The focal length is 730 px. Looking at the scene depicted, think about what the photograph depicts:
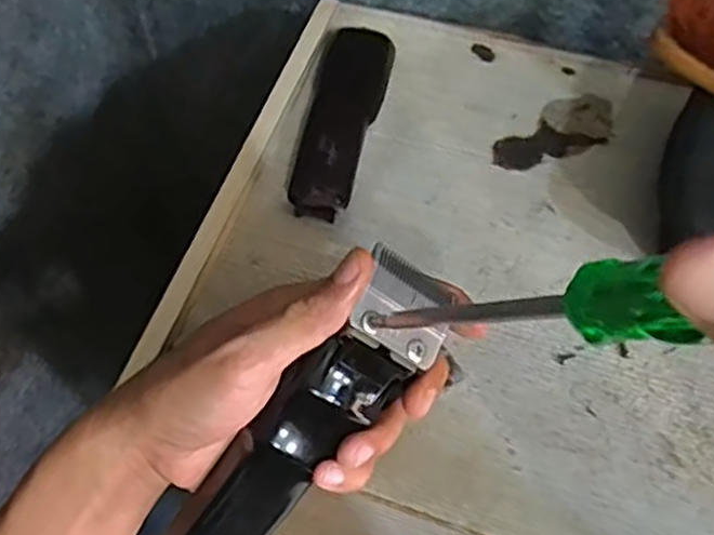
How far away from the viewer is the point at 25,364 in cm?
66.1

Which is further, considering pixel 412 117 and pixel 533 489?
pixel 412 117

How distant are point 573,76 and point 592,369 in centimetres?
19.7

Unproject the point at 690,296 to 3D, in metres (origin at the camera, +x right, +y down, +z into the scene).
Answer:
(0.063, 0.006, 0.143)

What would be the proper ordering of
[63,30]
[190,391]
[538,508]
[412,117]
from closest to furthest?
[190,391]
[538,508]
[412,117]
[63,30]

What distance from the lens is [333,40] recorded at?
0.47m

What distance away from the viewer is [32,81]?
0.58m

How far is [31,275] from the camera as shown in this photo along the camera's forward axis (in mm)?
637

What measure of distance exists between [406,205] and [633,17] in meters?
0.20

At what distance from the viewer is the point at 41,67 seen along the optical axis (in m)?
0.59

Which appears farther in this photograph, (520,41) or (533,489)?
(520,41)

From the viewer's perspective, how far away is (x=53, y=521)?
0.31 meters

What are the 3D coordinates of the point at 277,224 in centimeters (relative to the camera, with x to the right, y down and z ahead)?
(-4.6, -2.4, 41.5)

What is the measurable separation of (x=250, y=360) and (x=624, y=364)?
19.6 cm

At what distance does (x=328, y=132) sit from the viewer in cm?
42.6

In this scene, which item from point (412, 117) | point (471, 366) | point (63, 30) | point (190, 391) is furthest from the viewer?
point (63, 30)

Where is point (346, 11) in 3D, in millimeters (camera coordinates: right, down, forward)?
(-8, -166, 485)

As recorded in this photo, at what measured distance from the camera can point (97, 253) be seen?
2.293 ft

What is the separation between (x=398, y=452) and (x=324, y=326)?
9.5 cm

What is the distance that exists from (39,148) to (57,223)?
0.07 meters

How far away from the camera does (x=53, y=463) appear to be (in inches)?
12.24

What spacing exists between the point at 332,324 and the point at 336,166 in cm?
15.4

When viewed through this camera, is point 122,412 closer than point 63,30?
Yes
